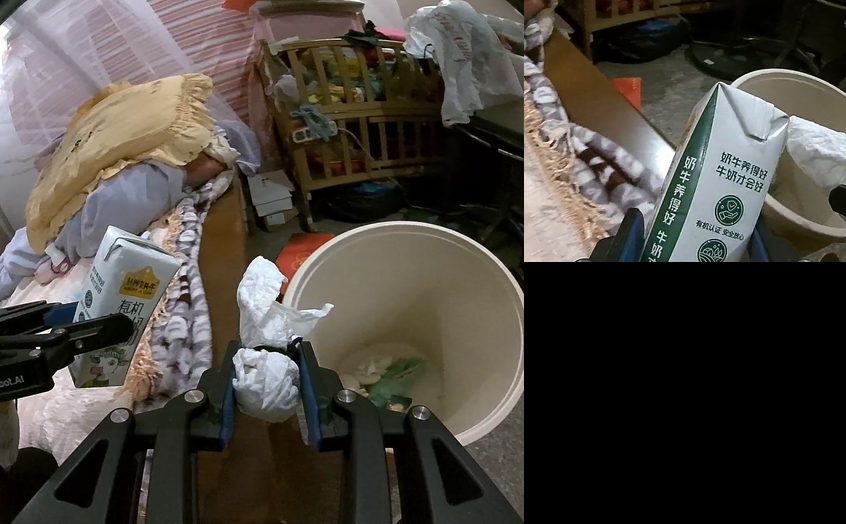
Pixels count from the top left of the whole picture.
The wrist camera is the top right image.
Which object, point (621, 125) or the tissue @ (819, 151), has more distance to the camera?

Point (621, 125) lies farther out.

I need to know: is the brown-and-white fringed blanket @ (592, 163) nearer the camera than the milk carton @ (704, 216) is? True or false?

false

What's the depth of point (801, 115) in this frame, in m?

Its depth is about 0.431m.

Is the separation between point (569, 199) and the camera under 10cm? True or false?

false

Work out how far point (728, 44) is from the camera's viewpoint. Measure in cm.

Point (728, 44) sits about 123.8cm away.

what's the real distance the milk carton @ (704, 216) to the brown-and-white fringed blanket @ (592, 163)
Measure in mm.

About 162mm, straight-line.

